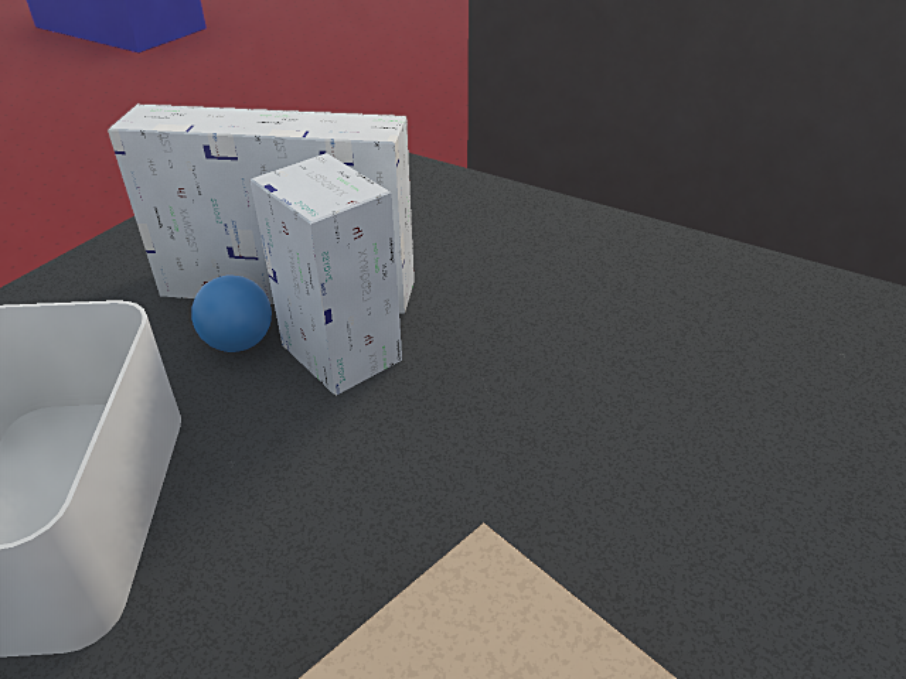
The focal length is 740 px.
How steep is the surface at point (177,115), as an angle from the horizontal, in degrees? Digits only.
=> 0
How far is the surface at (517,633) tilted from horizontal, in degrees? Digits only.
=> 0
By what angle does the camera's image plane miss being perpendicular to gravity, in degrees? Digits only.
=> 51
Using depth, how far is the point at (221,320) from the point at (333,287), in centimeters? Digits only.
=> 7
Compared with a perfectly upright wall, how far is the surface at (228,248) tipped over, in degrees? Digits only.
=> 0
